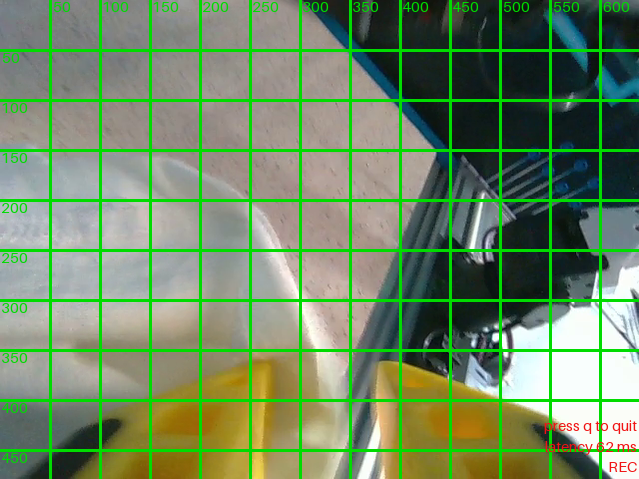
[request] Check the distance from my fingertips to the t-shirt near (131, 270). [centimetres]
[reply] The t-shirt near (131, 270) is 16.6 cm away.
